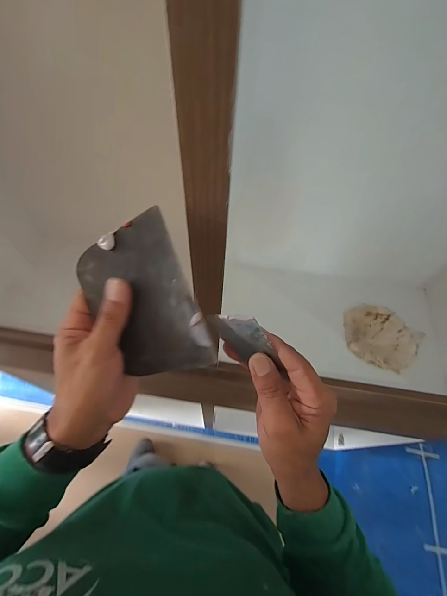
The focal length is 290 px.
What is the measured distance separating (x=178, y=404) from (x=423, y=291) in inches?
45.81

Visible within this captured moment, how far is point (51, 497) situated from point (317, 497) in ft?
0.850

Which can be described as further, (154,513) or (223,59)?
(154,513)

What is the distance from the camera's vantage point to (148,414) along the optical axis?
1.426 meters

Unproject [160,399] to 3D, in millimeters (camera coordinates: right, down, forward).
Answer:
(-327, 531, 1466)

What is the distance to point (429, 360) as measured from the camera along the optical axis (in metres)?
0.799

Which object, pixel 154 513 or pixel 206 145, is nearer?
pixel 206 145

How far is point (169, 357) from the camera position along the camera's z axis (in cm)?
25.5

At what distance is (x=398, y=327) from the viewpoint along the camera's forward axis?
807mm

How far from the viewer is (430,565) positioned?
3.951ft

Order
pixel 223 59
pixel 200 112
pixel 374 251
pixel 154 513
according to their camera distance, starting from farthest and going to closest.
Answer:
pixel 374 251, pixel 154 513, pixel 200 112, pixel 223 59

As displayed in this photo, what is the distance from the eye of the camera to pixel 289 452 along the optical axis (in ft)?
0.804

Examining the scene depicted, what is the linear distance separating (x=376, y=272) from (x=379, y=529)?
3.935 feet

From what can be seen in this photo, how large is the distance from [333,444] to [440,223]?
1.071 m

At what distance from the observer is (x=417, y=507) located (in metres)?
1.298

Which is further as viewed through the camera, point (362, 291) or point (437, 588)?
point (437, 588)

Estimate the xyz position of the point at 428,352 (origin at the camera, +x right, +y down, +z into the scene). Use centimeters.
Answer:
(56.7, 15.4, 80.9)

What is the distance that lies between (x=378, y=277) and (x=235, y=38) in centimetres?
89.4

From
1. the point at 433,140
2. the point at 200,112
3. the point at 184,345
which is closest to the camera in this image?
the point at 200,112

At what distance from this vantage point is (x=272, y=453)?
249 millimetres

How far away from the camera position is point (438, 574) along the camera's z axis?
1.190 m

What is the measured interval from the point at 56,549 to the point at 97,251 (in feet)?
0.871

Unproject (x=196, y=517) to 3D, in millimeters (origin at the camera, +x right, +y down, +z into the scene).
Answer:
(-31, 245, 313)
